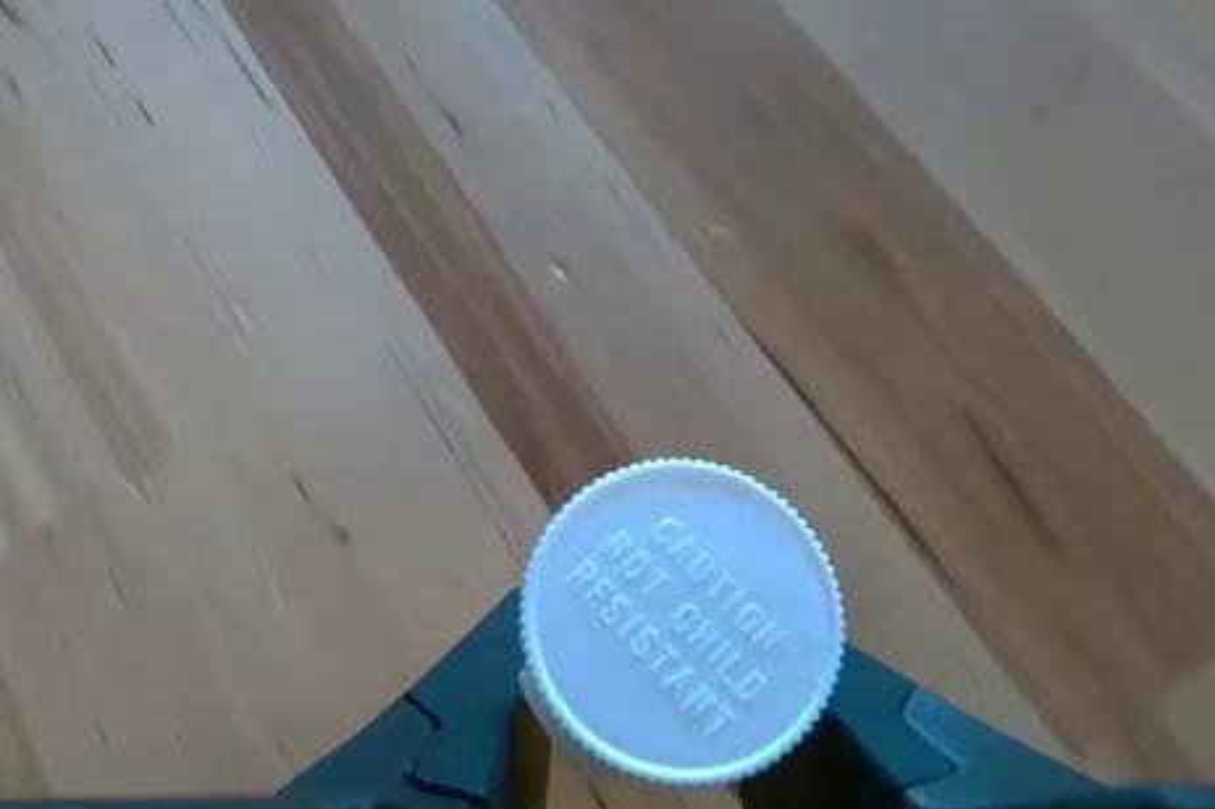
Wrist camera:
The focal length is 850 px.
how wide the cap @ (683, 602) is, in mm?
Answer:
roughly 26 mm
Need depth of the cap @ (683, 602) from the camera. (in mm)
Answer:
roughly 68 mm
